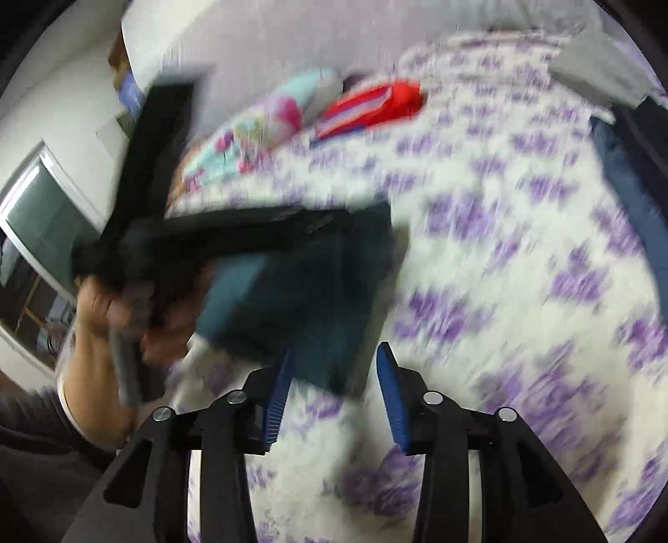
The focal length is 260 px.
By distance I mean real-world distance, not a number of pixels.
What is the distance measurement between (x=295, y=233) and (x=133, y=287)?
0.269ft

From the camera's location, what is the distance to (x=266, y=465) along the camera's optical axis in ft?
0.413

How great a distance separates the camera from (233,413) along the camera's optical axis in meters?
0.069

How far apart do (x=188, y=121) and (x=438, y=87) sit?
1.735ft

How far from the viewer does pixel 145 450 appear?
0.049m

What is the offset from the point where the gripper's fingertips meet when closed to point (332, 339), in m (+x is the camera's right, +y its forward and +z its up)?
(-0.003, 0.039, 0.000)

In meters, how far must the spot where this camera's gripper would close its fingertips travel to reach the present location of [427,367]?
0.051

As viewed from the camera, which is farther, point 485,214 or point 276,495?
point 485,214

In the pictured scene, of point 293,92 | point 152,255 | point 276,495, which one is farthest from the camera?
point 293,92

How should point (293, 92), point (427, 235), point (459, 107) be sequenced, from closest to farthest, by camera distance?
point (427, 235), point (459, 107), point (293, 92)

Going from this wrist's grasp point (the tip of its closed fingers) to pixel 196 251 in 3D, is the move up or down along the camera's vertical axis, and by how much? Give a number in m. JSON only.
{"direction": "up", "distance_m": 0.050}

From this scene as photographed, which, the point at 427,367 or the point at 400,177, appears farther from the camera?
the point at 400,177

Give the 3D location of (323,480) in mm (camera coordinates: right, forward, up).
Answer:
(-7, 109, -106)

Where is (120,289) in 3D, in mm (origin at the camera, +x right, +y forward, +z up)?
(-100, 88, -2)

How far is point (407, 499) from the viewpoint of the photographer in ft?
0.288

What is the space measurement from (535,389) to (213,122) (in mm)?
1272

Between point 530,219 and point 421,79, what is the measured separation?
1.582 ft

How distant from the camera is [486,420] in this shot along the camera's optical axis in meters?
0.067

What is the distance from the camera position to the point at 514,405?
9.7 cm

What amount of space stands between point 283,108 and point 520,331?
61.5 cm

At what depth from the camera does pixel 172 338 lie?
0.440 feet

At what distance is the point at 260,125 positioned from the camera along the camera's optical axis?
458 mm

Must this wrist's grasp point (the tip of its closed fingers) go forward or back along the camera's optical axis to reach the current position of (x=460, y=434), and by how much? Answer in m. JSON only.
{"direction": "back", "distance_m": 0.071}

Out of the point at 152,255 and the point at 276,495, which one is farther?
the point at 276,495

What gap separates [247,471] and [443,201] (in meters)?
0.257

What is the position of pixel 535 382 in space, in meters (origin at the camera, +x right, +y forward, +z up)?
(0.105, 0.097, -0.051)

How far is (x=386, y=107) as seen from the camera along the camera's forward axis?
0.387 meters
